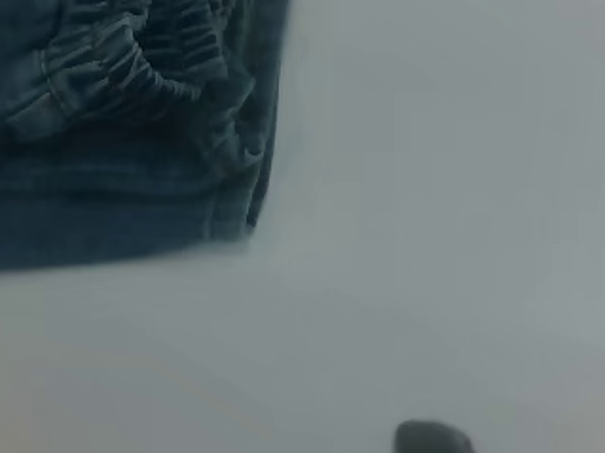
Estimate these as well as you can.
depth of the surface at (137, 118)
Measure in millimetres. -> 529 millimetres
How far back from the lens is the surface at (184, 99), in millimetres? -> 529 millimetres
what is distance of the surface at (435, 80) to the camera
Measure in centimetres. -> 61.0 centimetres
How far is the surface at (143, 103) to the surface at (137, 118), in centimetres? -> 1.2 centimetres
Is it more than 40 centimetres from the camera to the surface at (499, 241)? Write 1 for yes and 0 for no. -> 1
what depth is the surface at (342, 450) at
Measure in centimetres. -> 48.6 centimetres
